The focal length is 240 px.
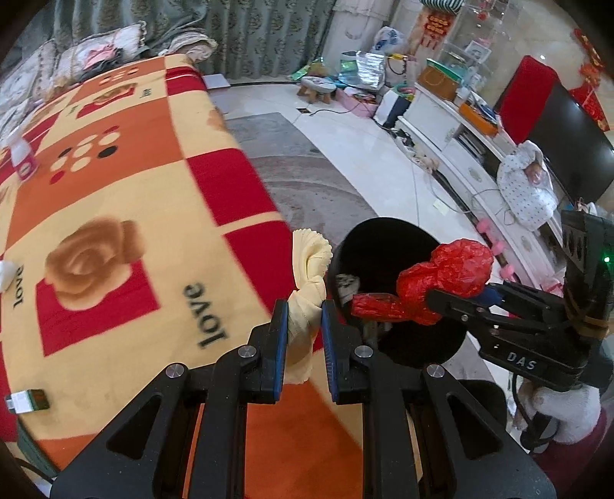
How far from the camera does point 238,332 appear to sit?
175 millimetres

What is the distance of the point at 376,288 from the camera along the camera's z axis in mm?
406

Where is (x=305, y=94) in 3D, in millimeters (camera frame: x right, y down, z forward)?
(9, -1208, 1544)

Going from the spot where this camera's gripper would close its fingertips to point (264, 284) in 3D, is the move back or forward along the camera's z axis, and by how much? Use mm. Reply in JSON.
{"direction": "forward", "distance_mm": 72}

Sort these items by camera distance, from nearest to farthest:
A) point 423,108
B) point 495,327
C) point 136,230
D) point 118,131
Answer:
1. point 495,327
2. point 136,230
3. point 118,131
4. point 423,108

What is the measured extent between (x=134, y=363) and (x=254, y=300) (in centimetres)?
12.0

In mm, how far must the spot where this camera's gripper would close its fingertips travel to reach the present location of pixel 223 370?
69

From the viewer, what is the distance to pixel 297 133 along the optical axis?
122.5cm

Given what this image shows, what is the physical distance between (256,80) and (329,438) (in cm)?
225.9

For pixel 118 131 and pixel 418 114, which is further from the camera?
pixel 418 114

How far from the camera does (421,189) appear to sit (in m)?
1.227

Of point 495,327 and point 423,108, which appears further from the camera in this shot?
point 423,108

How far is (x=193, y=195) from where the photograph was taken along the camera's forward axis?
0.767 feet

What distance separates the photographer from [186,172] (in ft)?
0.820

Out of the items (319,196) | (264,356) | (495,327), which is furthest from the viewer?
(319,196)

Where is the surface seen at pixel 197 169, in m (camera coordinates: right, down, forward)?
(-0.129, -0.099, 0.256)

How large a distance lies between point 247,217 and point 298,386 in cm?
16.5

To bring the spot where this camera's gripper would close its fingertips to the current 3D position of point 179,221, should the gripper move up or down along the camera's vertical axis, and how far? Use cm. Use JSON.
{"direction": "up", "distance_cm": 6.4}

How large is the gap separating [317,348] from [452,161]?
1574mm

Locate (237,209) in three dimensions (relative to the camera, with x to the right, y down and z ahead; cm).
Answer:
(-6.9, -4.3, 23.7)

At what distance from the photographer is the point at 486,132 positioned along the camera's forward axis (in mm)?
932

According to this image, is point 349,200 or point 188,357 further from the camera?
point 349,200

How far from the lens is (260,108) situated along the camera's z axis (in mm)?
1327

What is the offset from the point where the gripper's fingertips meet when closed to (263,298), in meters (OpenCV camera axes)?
(-0.034, 0.005, 0.065)

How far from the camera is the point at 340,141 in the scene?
128.4cm

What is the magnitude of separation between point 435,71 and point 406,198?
37.03 inches

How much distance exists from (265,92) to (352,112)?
69.0 centimetres
